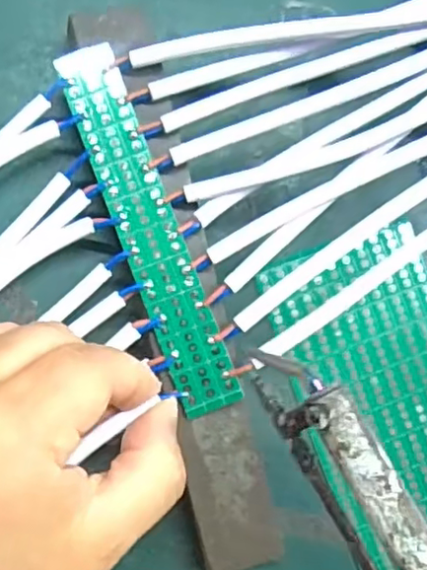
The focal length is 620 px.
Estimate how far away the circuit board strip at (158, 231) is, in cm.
21.6
